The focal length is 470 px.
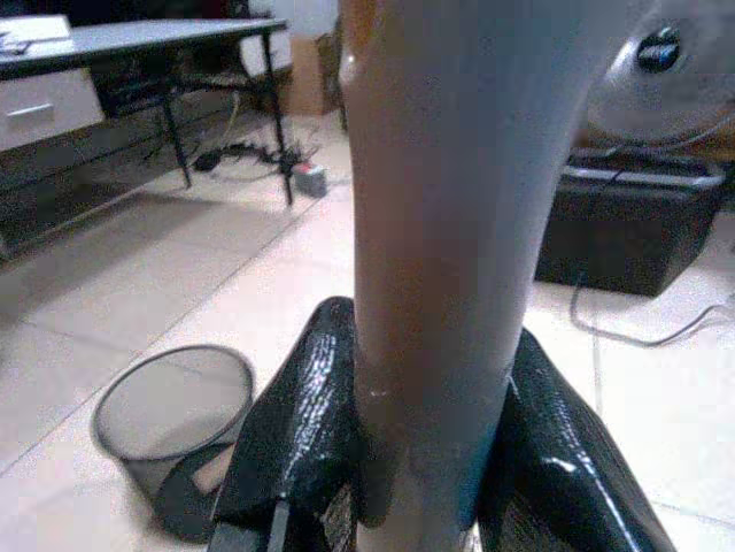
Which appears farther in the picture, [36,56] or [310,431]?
[36,56]

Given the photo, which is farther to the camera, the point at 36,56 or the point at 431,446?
the point at 36,56

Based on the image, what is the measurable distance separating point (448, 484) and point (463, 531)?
1.6 centimetres

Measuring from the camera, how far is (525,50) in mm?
44

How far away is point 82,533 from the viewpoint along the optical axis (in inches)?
31.33

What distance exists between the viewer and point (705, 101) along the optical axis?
1016mm

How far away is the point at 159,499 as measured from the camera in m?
0.749

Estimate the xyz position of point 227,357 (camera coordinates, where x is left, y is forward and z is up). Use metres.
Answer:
(0.239, 0.788, -0.133)

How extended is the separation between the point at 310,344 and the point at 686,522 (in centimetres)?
94.9

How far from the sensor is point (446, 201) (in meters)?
0.052

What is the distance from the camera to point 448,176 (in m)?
0.051

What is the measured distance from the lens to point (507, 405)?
6.2cm

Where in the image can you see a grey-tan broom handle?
[448,231]

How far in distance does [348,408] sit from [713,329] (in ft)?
4.343

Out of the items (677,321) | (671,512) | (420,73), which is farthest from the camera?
(677,321)

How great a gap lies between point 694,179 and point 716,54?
26.5 cm

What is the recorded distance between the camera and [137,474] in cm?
70.3

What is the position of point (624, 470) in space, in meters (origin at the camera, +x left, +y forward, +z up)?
(-0.031, 0.057, -0.023)
